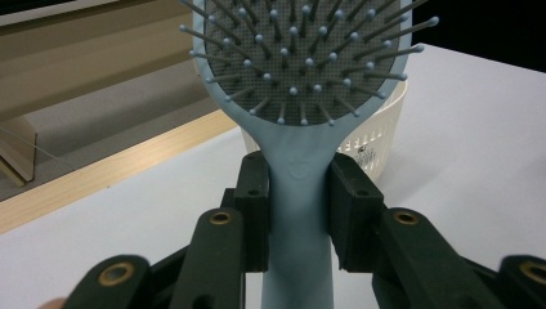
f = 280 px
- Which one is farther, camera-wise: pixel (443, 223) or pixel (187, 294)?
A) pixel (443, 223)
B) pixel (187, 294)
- A) pixel (443, 223)
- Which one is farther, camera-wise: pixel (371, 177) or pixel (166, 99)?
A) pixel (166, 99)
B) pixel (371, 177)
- A) pixel (166, 99)
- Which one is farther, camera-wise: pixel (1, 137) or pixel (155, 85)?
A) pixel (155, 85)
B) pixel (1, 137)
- A) pixel (155, 85)
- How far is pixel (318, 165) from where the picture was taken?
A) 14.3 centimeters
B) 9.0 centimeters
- B) 9.0 centimeters
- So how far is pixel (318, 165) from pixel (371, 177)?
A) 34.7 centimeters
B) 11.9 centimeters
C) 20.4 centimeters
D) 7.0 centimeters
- C) 20.4 centimeters
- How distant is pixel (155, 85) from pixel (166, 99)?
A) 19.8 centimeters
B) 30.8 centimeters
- B) 30.8 centimeters
